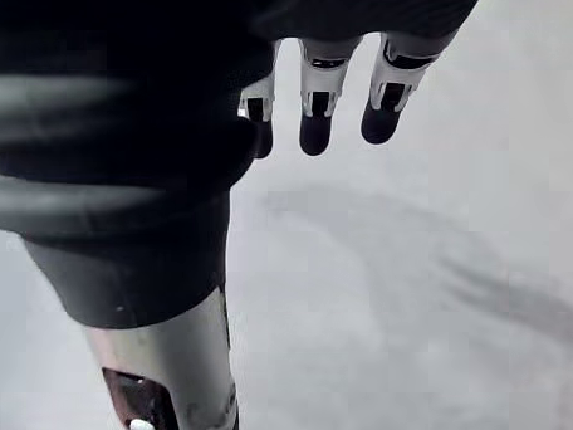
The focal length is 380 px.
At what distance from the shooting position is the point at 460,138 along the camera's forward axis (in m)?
0.274

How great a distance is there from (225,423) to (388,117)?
0.381ft

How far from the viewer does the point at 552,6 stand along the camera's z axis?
32.1 cm

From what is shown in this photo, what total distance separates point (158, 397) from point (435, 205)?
0.235 metres

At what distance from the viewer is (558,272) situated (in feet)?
1.021

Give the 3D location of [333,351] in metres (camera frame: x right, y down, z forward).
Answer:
(0.028, 0.081, 0.226)

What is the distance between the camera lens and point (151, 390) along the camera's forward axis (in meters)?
0.064

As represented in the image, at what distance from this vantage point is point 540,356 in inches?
11.79

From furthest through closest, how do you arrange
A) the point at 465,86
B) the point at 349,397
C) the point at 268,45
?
the point at 465,86
the point at 349,397
the point at 268,45

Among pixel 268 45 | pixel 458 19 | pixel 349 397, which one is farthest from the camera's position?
pixel 349 397

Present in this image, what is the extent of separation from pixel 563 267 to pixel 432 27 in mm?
311

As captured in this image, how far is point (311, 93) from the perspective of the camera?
14.2 centimetres

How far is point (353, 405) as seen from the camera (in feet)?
0.755

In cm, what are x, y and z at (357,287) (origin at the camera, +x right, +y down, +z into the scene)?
(4.3, 4.4, 23.5)

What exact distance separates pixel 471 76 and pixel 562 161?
0.110 metres

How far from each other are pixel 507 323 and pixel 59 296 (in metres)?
0.308

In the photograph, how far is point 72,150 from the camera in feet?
0.149

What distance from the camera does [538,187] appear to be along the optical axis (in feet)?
1.001

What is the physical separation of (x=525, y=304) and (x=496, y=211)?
75 millimetres

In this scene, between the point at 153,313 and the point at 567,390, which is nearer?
the point at 153,313

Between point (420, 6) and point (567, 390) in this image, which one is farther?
point (567, 390)

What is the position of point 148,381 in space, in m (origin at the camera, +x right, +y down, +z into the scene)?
(-0.024, 0.029, 0.063)

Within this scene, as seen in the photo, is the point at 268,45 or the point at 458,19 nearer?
the point at 268,45
